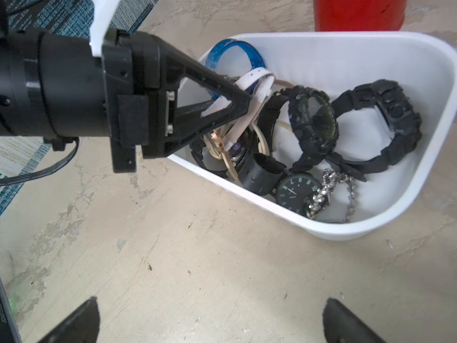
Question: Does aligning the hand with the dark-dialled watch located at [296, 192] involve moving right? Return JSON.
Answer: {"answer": true}

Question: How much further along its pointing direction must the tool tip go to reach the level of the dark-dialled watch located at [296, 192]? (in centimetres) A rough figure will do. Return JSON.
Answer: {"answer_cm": 12}

